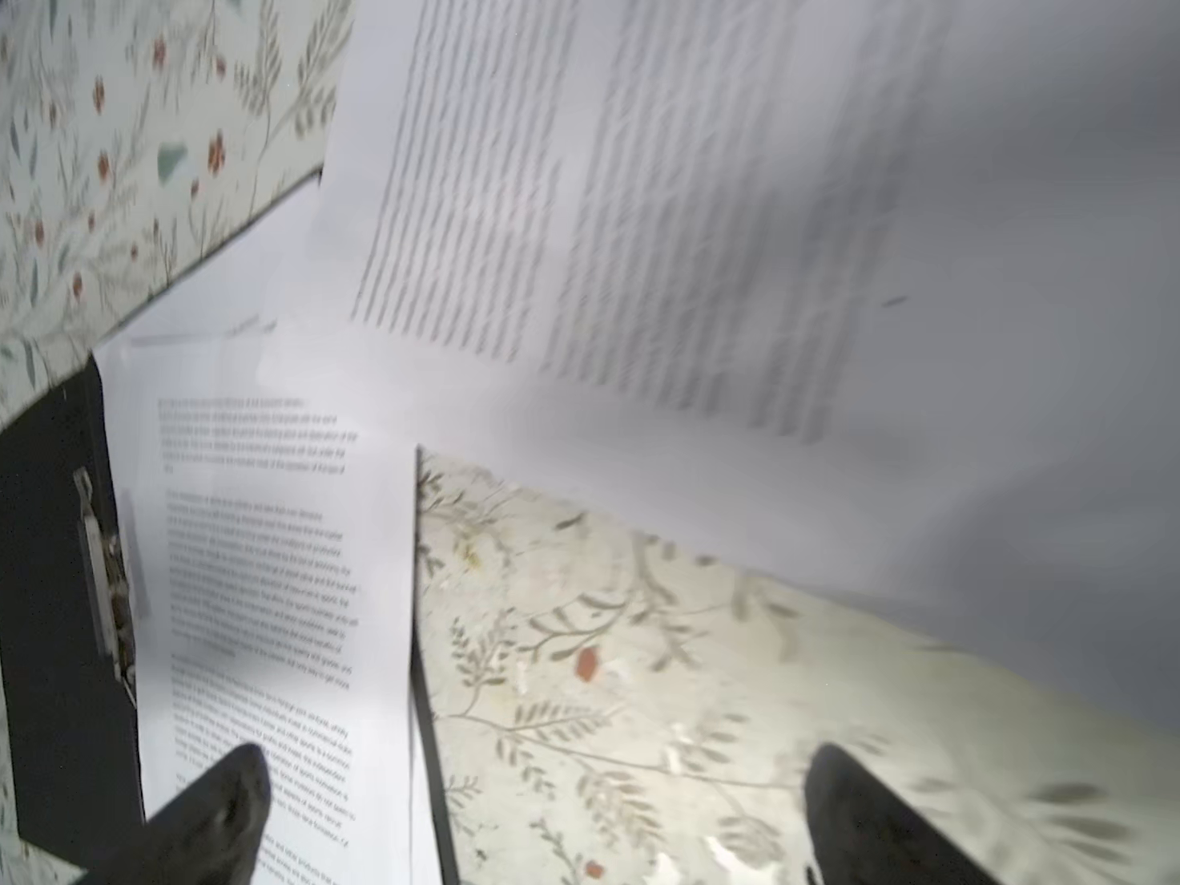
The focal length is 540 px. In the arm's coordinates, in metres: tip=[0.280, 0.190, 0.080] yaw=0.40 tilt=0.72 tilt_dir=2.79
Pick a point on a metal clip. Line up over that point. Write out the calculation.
Metal clip: pixel (100, 575)
Going straight down, the gripper lands at: (667, 659)
Error right in the picture ≈ -0.308 m
Error up in the picture ≈ -0.003 m
Picture right, in the arm's axes = (cos(yaw), sin(yaw)) = (cos(0.40), sin(0.40)) = (0.921, 0.389)
Picture up, in the arm's axes = (-sin(yaw), cos(yaw)) = (-0.389, 0.921)
Move = error right × picture right + error up × picture up = -0.308 × (0.921, 0.389) + (-0.003) × (-0.389, 0.921) = (-0.283, -0.123) m
New position = tip + move = (0.280, 0.190) + (-0.283, -0.123) = (-0.003, 0.067) m
Length of the move = √((-0.283)² + (-0.123)²) = 0.309 m
Lined up to begin with (within 0.02 m)? 0.309 ≥ 0.02, so no
